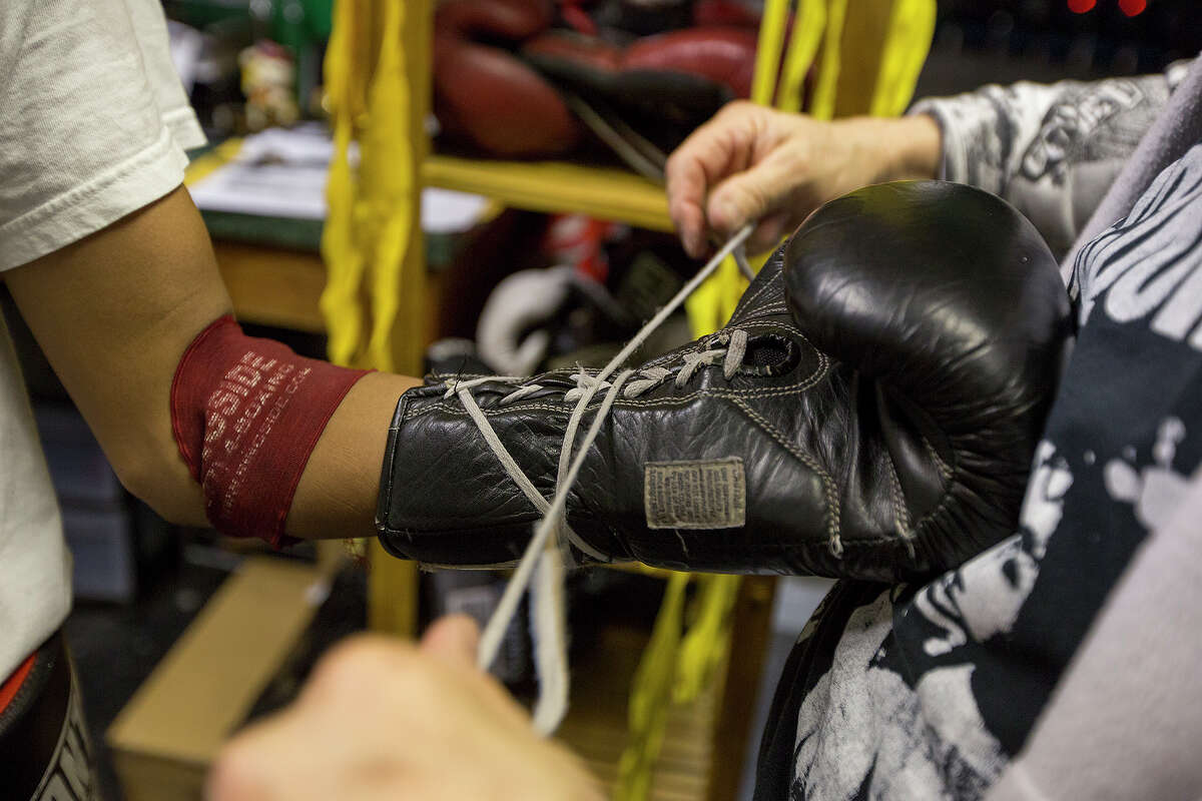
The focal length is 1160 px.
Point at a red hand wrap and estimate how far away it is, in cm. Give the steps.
Location: (250, 424)
Edge pixels: (247, 535), (252, 337)
Size in pixels = sqrt((252 - 247)^2 + (535 - 337)^2) = 198 px
Actual size: about 10.0 cm
Depth = focal length * actual size / size in pixels = 1160 * 10.0 / 198 = 58.6 cm
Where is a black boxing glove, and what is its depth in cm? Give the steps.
Location: (780, 412)
Edge pixels: (381, 532), (1064, 325)
Size in pixels = sqrt((1064 - 381)^2 + (532 - 325)^2) = 714 px
Actual size: about 31.4 cm
Depth = focal length * actual size / size in pixels = 1160 * 31.4 / 714 = 51.0 cm
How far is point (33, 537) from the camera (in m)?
0.600
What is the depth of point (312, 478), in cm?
58.3
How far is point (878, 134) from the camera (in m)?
0.764
